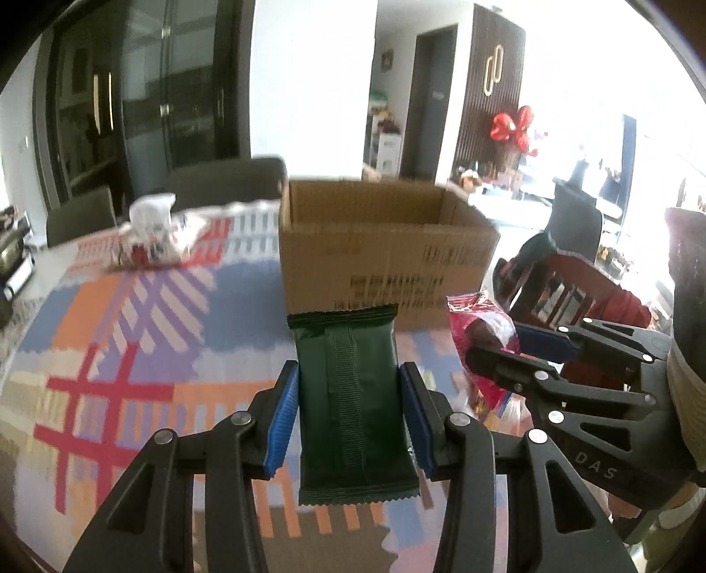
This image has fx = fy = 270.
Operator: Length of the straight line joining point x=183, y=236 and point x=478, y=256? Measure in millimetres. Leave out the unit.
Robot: 477
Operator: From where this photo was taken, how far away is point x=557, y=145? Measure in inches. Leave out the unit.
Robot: 81.1
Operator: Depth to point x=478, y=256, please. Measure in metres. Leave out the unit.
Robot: 0.268
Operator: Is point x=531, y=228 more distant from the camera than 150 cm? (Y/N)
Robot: Y
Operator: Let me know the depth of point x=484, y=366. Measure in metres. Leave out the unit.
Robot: 0.131
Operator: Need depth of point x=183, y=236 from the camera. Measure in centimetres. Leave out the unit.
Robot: 42.3
